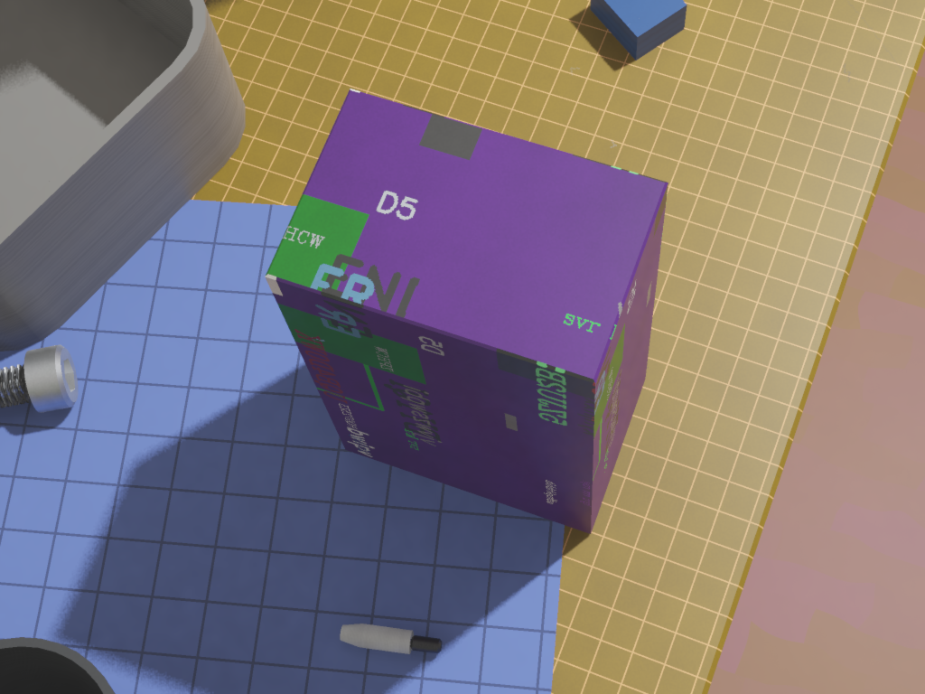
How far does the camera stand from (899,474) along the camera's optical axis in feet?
4.240

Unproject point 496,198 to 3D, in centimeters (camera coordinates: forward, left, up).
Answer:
(43.9, -1.0, 4.3)

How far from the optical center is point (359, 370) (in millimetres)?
485

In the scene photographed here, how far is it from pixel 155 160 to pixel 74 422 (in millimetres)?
108

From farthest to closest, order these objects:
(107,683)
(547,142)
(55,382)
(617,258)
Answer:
(547,142), (55,382), (107,683), (617,258)

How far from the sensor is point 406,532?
575 millimetres

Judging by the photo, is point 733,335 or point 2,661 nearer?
point 2,661

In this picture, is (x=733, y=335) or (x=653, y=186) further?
(x=733, y=335)

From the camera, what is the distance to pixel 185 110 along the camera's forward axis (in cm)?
58.8

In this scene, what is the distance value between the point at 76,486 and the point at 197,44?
175 mm

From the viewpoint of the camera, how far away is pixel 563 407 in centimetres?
44.6

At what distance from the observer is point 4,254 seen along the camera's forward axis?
554 mm

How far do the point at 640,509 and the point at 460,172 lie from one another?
183 millimetres

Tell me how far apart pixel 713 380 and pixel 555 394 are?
0.546ft

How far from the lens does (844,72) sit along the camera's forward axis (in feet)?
2.079

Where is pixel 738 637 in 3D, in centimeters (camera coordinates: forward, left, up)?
(125.2, -22.6, -23.8)

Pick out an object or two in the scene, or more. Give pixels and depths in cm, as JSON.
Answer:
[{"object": "box", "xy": [473, 304], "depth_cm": 42.7}]

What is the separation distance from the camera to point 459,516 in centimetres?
57.5
